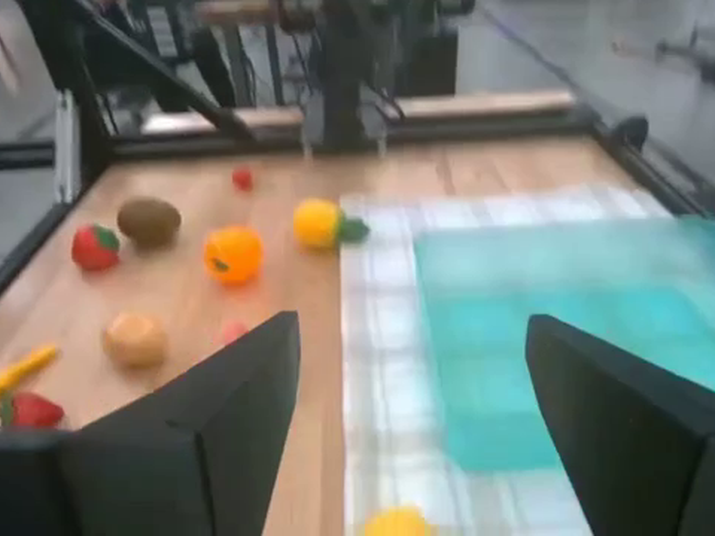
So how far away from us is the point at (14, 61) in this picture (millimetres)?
That's 3688 millimetres.
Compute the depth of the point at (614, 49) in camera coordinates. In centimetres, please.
Close to 386.0 centimetres.
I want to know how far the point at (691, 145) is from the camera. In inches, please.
About 99.3 inches from the camera.
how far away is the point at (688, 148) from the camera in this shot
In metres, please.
Approximately 2.508 metres.
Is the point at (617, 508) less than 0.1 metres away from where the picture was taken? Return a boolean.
True
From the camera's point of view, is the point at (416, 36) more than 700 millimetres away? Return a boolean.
False
